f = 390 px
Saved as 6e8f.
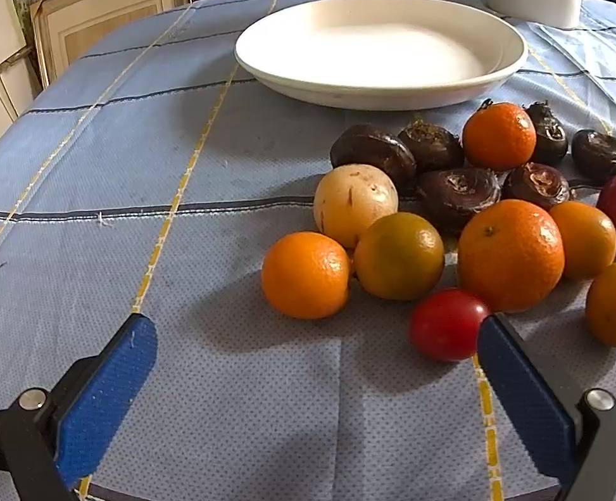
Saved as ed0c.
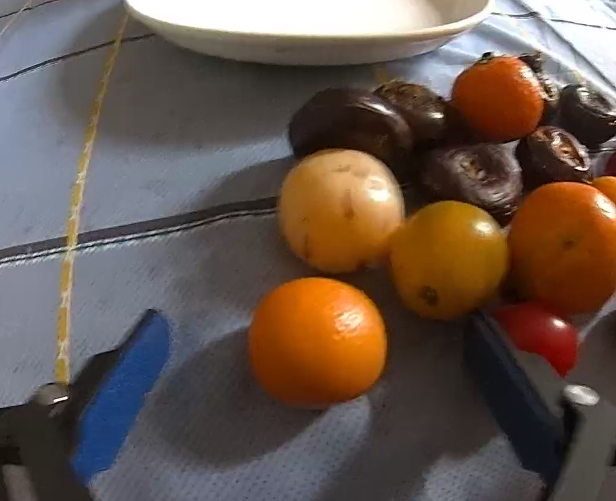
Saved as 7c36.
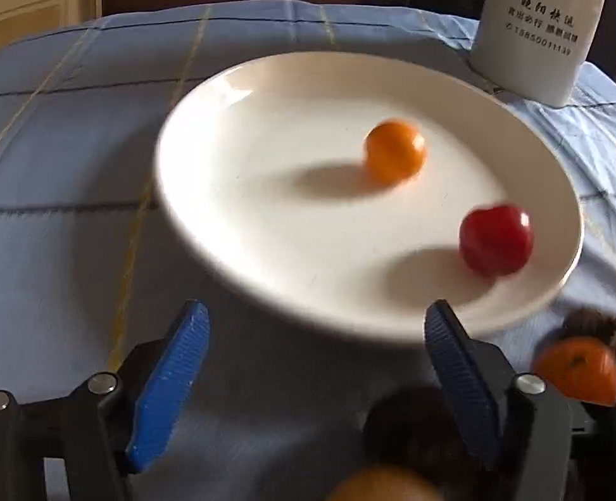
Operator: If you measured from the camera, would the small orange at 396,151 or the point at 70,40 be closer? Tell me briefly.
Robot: The small orange at 396,151 is nearer.
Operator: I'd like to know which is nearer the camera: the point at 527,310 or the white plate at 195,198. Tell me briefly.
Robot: The point at 527,310, by the look of it.
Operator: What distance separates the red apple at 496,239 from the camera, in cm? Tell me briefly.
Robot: Maybe 17.2 centimeters.
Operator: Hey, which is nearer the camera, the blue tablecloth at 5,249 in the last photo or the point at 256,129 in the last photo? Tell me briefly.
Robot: The blue tablecloth at 5,249 in the last photo, I think.
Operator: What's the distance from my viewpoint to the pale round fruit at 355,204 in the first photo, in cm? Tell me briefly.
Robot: The pale round fruit at 355,204 in the first photo sits about 17.0 centimeters away.
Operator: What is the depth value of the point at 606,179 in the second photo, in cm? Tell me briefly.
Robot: Depth: 12.3 centimeters.
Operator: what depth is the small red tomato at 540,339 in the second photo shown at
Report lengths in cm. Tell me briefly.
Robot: Approximately 9.6 centimeters.
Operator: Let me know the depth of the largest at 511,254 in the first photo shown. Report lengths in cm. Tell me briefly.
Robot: 13.2 centimeters, roughly.
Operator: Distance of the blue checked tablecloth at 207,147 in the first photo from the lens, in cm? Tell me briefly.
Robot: It's 26.3 centimeters away.
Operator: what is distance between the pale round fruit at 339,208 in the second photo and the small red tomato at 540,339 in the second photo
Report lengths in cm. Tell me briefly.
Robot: They're about 7.2 centimeters apart.
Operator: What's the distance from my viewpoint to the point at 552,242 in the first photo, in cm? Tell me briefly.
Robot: The depth is 13.2 centimeters.
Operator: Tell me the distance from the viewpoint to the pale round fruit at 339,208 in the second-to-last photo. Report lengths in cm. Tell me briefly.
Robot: About 11.4 centimeters.
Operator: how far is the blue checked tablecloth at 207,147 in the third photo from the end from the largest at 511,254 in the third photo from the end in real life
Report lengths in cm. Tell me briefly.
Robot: They're about 21.1 centimeters apart.
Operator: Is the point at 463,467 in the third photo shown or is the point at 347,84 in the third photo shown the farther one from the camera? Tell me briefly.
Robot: The point at 347,84 in the third photo shown is more distant.
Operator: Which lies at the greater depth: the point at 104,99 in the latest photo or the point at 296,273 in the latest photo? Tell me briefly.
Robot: That would be the point at 104,99 in the latest photo.
